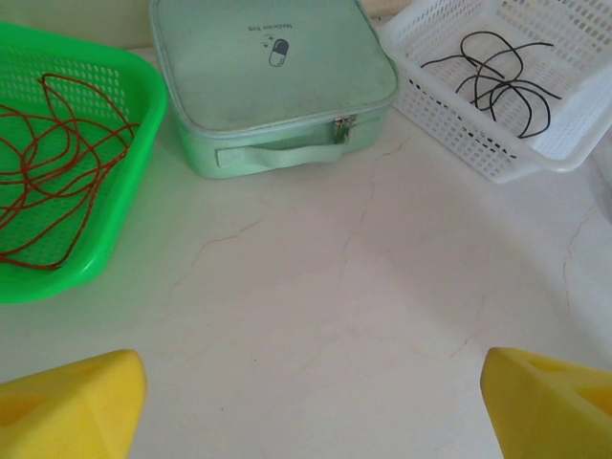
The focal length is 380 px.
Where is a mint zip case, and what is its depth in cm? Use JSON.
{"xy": [273, 86], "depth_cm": 40.4}
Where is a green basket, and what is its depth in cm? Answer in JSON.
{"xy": [143, 96], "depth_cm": 39.4}
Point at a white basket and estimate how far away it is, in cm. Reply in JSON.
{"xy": [430, 105], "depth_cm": 45.5}
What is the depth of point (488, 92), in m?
0.546
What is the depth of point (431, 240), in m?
0.447
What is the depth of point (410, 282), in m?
0.423
